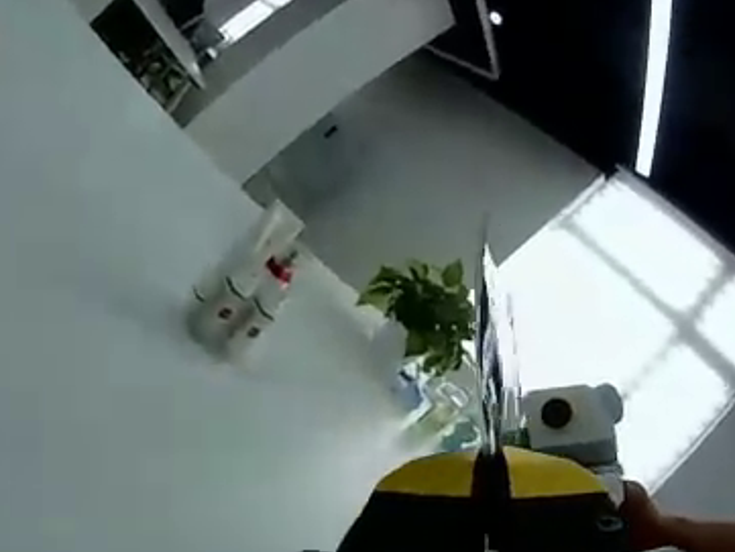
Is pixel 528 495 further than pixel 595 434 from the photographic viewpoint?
No

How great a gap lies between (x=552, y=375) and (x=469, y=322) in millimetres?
1445

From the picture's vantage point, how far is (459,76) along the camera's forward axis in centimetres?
356.5

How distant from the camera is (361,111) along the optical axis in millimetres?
3787

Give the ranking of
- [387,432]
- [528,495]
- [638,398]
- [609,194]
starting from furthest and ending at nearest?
[609,194] > [638,398] > [387,432] > [528,495]

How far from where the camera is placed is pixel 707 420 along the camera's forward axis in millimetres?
1832

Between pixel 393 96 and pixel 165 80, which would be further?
pixel 393 96

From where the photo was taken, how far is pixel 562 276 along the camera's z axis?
2570mm

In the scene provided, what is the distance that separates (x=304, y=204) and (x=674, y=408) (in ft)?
10.21

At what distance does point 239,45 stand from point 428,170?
177.2 centimetres

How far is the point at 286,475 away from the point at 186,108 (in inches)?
112.97

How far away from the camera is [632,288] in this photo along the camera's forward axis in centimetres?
234.1

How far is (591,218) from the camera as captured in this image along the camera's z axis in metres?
2.63

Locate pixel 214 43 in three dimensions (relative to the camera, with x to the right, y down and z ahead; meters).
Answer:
(-1.353, -1.783, 2.972)

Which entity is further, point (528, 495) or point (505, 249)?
point (505, 249)

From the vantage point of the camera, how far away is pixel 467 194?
3.03 metres

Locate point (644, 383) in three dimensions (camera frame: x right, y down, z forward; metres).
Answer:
(1.584, 0.676, 2.097)

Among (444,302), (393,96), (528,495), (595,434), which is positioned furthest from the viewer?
(393,96)

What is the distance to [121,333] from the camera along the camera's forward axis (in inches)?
14.09

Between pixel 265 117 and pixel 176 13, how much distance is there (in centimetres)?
127.9

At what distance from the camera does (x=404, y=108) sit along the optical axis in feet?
11.85

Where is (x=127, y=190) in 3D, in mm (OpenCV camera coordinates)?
(-359, -112, 549)

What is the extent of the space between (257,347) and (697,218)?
2.93 m
